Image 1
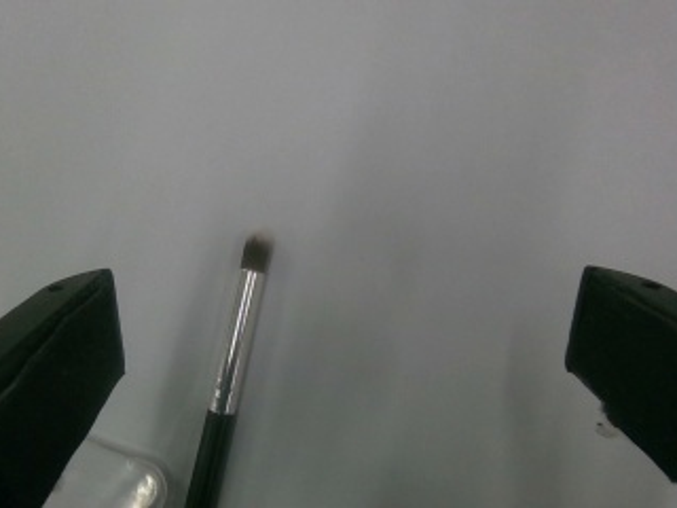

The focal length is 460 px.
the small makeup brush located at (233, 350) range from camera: 13.4 cm
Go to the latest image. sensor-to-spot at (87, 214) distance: 13.5 cm
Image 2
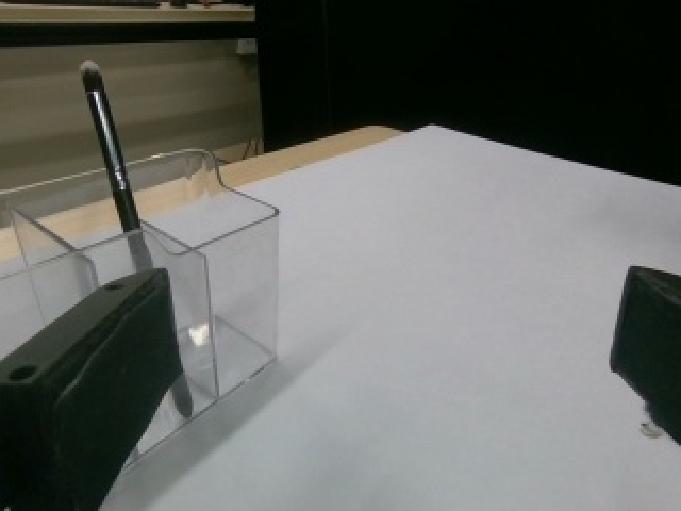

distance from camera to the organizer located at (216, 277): 18.5 cm
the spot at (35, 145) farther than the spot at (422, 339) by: 108.1 cm
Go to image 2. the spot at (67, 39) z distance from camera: 94.6 cm
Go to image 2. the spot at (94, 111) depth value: 18.5 cm
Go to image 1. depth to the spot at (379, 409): 13.6 cm
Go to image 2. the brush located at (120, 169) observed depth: 19.0 cm
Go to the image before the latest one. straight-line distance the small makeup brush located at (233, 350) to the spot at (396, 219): 6.4 cm
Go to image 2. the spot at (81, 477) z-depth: 6.4 cm
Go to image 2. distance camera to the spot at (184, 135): 177.9 cm
